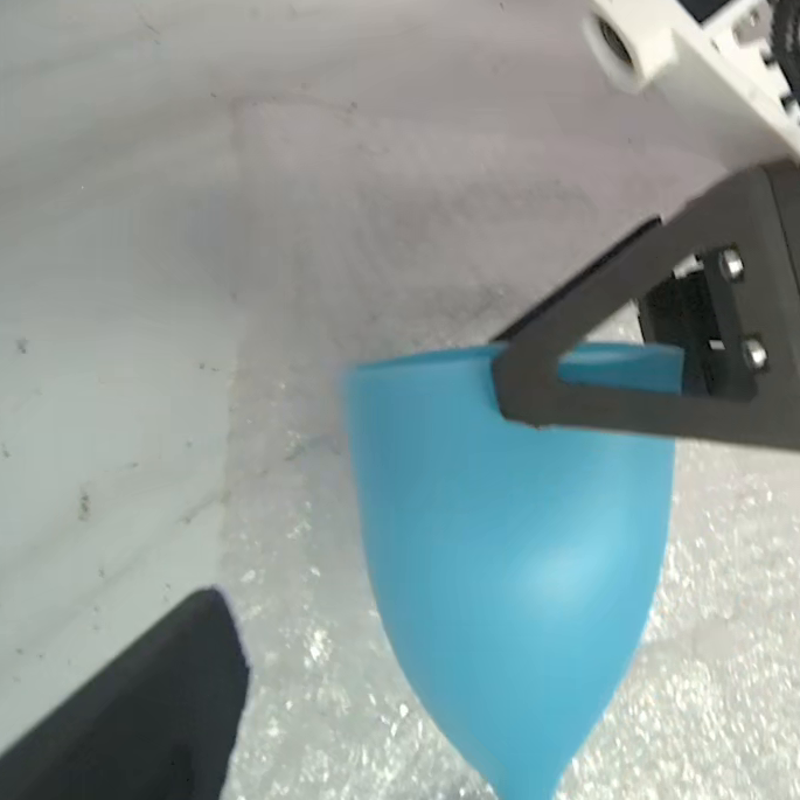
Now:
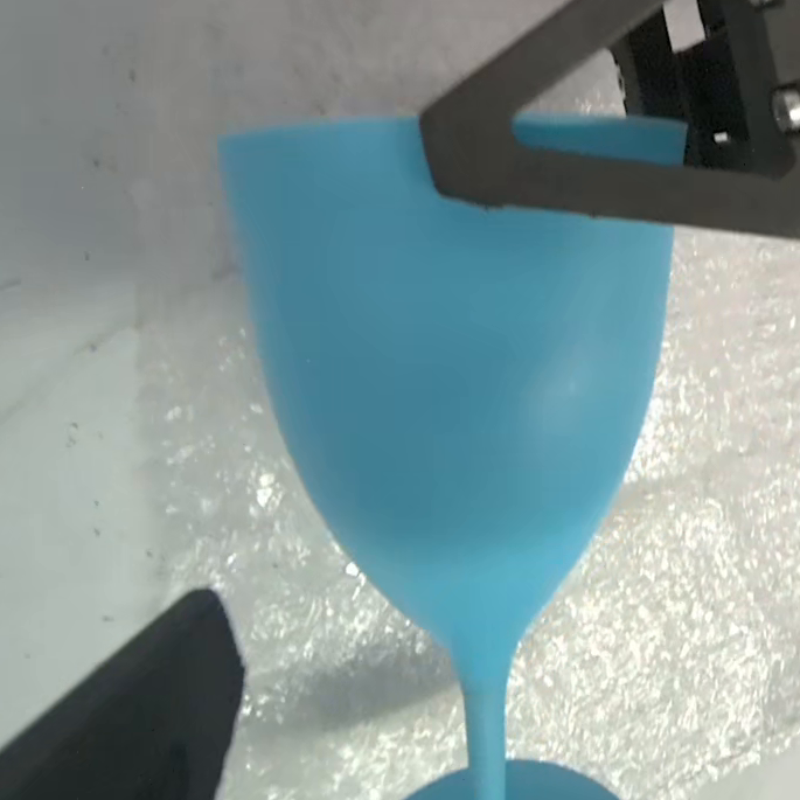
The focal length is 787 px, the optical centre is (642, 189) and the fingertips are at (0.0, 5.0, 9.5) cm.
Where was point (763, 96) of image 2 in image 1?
[734, 342]
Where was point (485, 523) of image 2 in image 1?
[526, 680]
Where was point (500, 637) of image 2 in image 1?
[542, 777]
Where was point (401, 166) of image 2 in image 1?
[476, 396]
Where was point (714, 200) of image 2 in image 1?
[702, 418]
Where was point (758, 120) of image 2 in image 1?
[732, 360]
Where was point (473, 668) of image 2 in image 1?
out of view
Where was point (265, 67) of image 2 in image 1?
[336, 286]
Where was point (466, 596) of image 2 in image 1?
[511, 739]
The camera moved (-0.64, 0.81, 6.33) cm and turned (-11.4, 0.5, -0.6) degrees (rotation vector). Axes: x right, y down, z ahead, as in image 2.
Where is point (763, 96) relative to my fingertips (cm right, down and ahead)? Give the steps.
In image 1: (734, 342)
Lens distortion: small, but non-square pixels can throw off triangulation
Depth by eye: about 14.0 cm
Right of the camera: about 2.1 cm
Down from the camera: about -1.5 cm
Offset = (right, down, depth) - fingertips = (2.1, -1.5, 14.0) - (0.0, 5.0, 9.5) = (2.1, -6.5, 4.5) cm
Is that point where the fingertips would close? no
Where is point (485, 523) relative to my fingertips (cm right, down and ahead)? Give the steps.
In image 1: (526, 680)
Lens distortion: small, but non-square pixels can throw off triangulation
Depth by eye: about 15.5 cm
Right of the camera: about -3.1 cm
Down from the camera: about 6.2 cm
Offset = (right, down, depth) - fingertips = (-3.1, 6.2, 15.5) - (0.0, 5.0, 9.5) = (-3.1, 1.2, 6.0) cm
Is that point where the fingertips would close? no
